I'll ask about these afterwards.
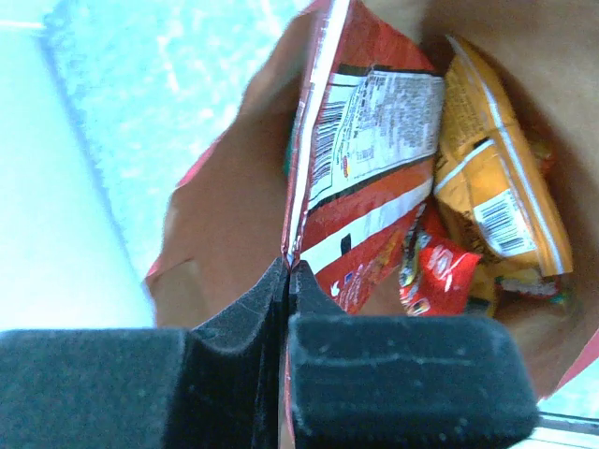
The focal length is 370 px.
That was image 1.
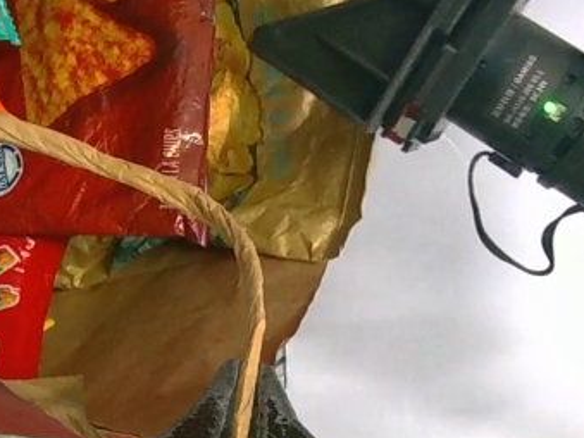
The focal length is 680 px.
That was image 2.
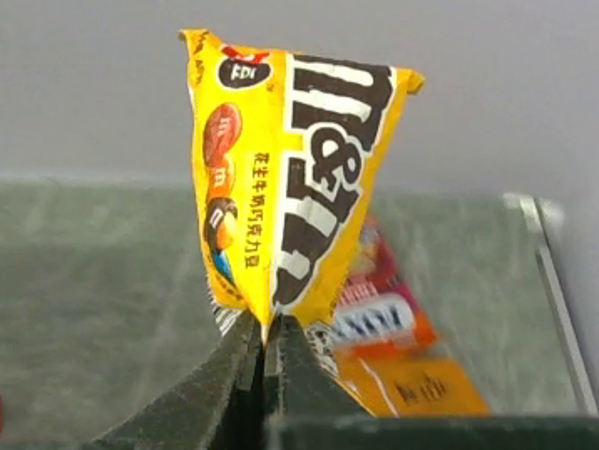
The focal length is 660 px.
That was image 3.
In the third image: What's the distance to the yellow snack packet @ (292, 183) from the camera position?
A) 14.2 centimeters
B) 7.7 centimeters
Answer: A
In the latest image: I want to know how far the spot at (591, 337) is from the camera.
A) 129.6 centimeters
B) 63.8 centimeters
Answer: B
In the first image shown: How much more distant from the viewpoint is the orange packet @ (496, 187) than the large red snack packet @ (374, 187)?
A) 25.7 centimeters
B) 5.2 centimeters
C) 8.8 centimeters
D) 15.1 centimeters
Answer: B
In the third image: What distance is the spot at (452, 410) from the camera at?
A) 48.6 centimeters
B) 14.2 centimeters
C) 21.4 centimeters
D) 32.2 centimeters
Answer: A
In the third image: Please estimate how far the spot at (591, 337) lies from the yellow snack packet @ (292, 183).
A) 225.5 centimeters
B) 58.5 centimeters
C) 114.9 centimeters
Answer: B
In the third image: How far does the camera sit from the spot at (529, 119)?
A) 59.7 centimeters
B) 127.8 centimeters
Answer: A
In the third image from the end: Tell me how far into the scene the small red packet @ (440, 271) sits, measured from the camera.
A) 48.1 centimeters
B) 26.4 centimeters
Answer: B
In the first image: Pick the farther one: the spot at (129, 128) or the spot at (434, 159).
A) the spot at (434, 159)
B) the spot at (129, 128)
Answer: B
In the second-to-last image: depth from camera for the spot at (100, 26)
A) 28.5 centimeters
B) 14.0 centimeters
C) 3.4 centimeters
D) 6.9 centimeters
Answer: A
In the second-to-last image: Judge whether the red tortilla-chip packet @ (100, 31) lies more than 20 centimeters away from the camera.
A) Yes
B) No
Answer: A
